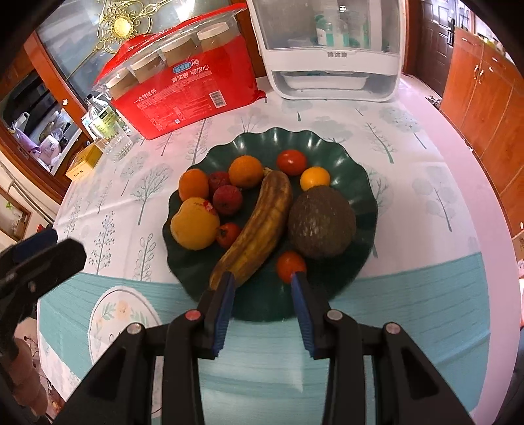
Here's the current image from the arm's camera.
the avocado width (real):
5.9 cm
shallower of the dark green scalloped plate and the brown banana:
the brown banana
depth to the avocado:
15.3 cm
spatial distance the yellow apple at (195, 225) to the dark green scalloped plate at (347, 157):
18.5 cm
